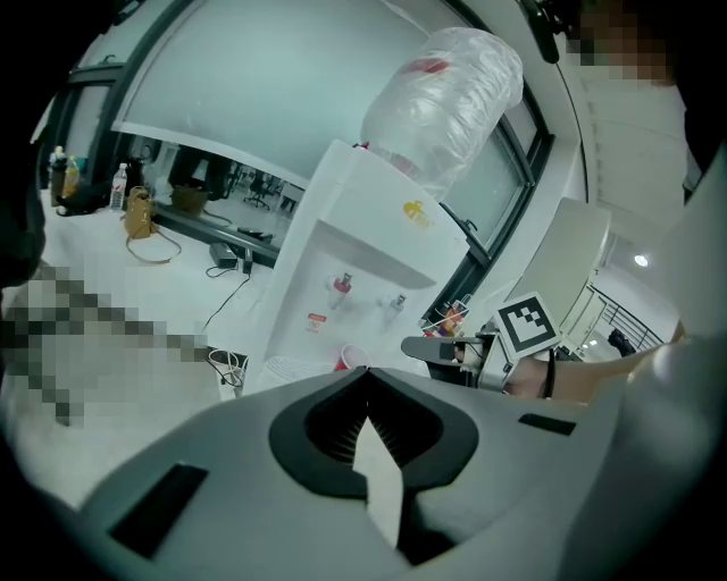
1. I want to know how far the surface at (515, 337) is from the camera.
144 mm
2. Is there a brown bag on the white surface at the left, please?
Yes, there is.
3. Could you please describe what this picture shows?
A wide-angle view past a grey gripper shows a white water dispenser with a large clear bottle on top, standing in front of windows in an indoor space, with assorted items on a white surface to the left.
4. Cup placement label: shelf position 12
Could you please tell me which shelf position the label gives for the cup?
Shelf position 12.
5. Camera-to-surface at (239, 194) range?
817 mm
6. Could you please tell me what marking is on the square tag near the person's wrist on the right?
It has a blocky black-and-white pattern, like a fiducial marker.
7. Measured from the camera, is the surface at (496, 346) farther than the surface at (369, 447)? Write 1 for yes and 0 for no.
0
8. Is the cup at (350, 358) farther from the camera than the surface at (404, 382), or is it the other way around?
The cup at (350, 358)
